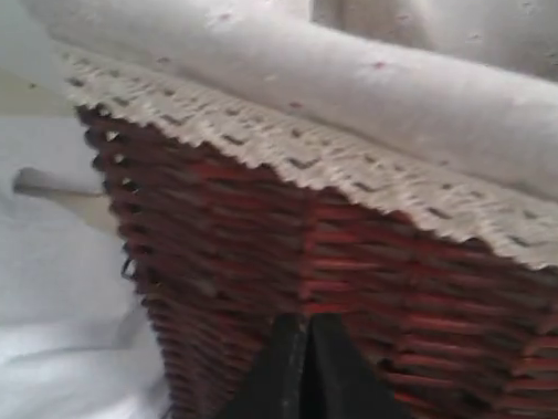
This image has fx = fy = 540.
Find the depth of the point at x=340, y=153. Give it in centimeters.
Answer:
Looks like 16.5 centimeters.
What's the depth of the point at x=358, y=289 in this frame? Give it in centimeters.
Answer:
Roughly 20.8 centimeters.
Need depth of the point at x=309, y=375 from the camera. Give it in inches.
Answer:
Depth: 3.9 inches.
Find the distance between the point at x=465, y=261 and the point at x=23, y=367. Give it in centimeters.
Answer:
Close to 41.2 centimeters.
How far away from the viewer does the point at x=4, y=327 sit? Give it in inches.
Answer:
The camera is 19.3 inches from the point at x=4, y=327.
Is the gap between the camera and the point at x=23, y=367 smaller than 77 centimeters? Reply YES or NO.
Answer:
YES
